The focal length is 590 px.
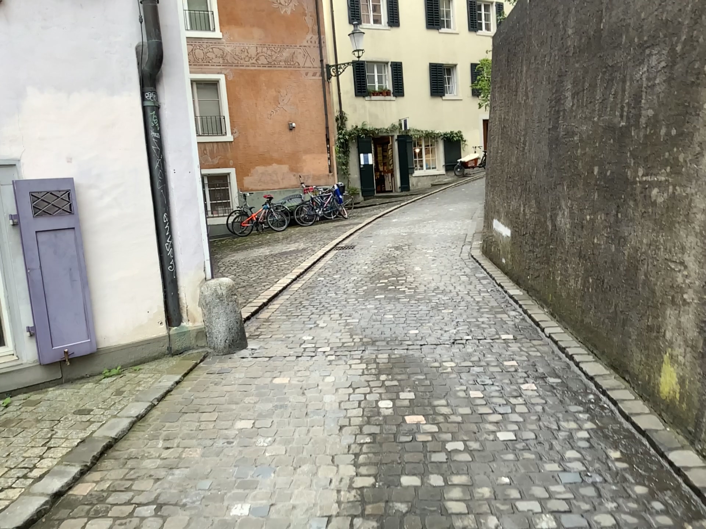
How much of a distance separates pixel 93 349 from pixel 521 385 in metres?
2.77

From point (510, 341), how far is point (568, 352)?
463 mm

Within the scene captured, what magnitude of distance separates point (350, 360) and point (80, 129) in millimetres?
2382

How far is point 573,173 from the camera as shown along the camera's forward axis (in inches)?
170

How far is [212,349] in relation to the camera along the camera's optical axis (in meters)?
4.33

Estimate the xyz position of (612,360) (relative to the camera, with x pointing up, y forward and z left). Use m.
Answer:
(-0.59, 3.59, -1.62)

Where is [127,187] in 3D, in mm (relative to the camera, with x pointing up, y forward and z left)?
(536, 4066, 1524)

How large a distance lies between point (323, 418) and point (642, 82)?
8.50ft

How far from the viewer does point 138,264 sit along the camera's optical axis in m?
4.13

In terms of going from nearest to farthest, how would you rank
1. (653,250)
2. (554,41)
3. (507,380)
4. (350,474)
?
1. (350,474)
2. (653,250)
3. (507,380)
4. (554,41)

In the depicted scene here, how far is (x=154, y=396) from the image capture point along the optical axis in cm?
356

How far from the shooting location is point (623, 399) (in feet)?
10.5

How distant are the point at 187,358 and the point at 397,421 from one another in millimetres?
1741

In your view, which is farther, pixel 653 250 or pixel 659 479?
pixel 653 250

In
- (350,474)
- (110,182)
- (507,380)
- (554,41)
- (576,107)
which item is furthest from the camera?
(554,41)

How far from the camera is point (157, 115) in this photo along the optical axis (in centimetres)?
422

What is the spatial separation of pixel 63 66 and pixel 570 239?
3693 mm

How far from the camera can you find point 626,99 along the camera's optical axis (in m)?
3.48

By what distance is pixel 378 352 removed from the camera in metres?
4.28

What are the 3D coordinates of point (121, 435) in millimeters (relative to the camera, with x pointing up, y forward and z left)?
(-898, 3090, 1187)

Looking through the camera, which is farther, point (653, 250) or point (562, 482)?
point (653, 250)

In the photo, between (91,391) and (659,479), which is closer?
(659,479)

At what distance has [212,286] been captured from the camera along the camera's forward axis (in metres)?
4.38
